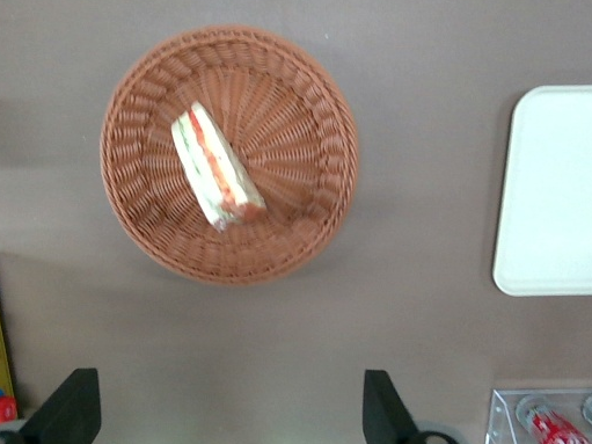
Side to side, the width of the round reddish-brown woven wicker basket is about 28.9 centimeters.
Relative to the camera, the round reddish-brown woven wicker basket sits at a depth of 56.4 centimeters.
